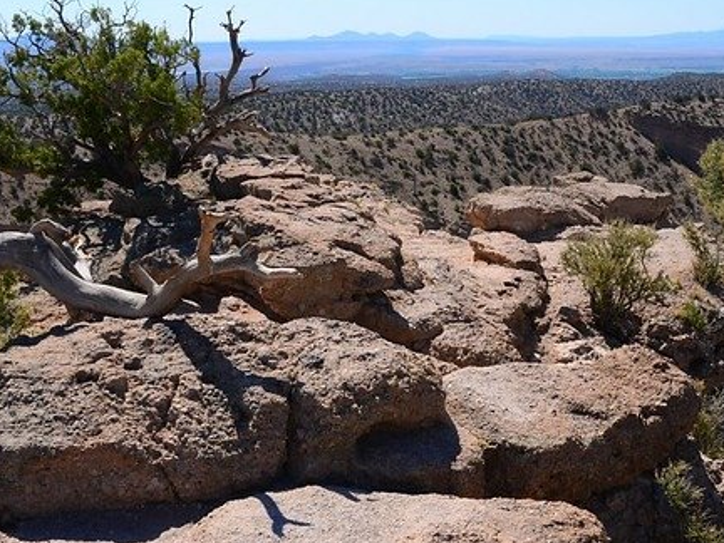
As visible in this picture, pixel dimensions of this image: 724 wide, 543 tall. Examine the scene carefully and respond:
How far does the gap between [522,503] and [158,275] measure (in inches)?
211

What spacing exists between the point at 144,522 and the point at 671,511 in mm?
4548

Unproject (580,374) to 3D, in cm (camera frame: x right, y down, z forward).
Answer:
(205, 97, 906)

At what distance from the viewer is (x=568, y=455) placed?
7.94 metres

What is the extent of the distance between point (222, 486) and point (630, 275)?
277 inches

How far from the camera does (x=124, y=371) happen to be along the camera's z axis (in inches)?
303

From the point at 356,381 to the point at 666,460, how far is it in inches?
126

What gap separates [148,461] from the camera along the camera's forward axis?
280 inches

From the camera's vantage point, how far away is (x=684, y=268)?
13494 millimetres

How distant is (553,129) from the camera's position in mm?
57331

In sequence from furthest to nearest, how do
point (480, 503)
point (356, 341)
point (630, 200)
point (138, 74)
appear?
point (630, 200)
point (138, 74)
point (356, 341)
point (480, 503)

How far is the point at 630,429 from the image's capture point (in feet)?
27.5

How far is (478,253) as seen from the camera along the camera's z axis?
13.8 metres

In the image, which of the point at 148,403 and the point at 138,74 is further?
the point at 138,74

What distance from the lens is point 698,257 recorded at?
43.8ft

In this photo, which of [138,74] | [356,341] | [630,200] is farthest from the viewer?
[630,200]

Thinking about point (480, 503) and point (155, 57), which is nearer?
point (480, 503)

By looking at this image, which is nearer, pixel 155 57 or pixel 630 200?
pixel 155 57

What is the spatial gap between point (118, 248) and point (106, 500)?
19.2ft

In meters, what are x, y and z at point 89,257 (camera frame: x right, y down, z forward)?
(-3.50, -0.18, 12.27)

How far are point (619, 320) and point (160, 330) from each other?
20.9 ft

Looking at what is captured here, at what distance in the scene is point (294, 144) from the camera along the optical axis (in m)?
48.3

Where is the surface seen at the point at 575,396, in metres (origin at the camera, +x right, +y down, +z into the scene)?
(1.91, 1.12, 8.61)
